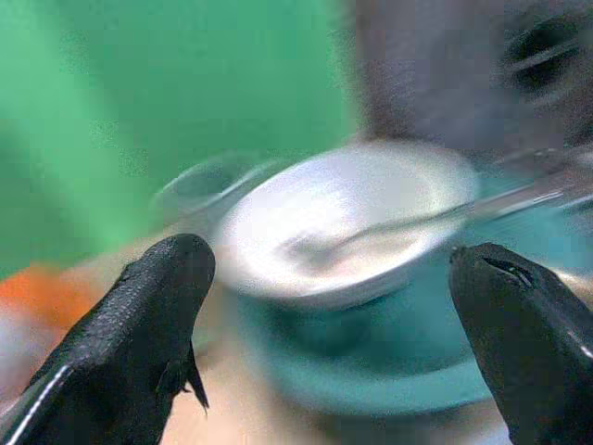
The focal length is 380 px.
**Camera distance of point (493,344)? Answer in a sentence.**
The distance between the lens and point (493,344) is 84 millimetres.

**What depth would a depth sensor at the camera report for point (171,269)? Answer in a sentence.**
In this image, the depth of point (171,269) is roughly 76 millimetres.

**From the camera, how far is point (279,213)? Answer in a sentence.**
Point (279,213) sits 283 millimetres from the camera.

**Point (465,313) farther than point (143,290) by? Answer in a sentence.**
The depth offset of point (465,313) relative to point (143,290) is 27 millimetres.

**What's the depth of point (290,182) in this frame? Answer in a sentence.**
Relative to the camera, point (290,182) sits at a depth of 297 millimetres.

**Estimate the camera's range to point (533,298). Answer in a sentence.**
In camera coordinates, point (533,298) has a depth of 70 millimetres.

**Could you work out the distance between point (279,213) and point (493,344)? Answer in a sentence.**
Measured point to point, point (279,213) and point (493,344) are 210 millimetres apart.

